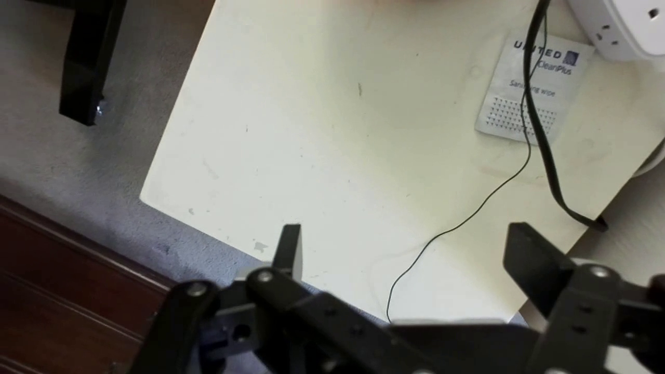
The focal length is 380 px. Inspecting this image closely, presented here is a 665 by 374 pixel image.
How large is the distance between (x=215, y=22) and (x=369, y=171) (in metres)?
0.164

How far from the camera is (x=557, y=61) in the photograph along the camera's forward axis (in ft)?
0.925

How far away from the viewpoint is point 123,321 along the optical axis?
887 millimetres

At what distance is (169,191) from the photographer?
0.329m

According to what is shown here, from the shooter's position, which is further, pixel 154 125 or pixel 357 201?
pixel 154 125

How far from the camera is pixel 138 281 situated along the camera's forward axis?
101.0cm

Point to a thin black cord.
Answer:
[454,228]

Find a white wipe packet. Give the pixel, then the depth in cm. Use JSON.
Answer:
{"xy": [534, 88], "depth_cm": 28.9}

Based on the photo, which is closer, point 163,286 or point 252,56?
point 252,56

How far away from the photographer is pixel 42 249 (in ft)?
3.072

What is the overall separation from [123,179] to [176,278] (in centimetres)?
33.4

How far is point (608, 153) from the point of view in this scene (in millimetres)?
304

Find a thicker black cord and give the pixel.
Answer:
(545, 150)

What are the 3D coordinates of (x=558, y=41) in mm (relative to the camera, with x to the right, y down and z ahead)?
(162, -108, 278)

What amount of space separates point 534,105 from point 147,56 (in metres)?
0.964

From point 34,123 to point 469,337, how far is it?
1279mm

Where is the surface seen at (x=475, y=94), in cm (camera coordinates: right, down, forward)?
(10.7, -7.3, 29.3)

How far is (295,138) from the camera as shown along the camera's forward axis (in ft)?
1.017

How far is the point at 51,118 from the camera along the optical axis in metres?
1.022

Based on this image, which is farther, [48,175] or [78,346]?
[48,175]
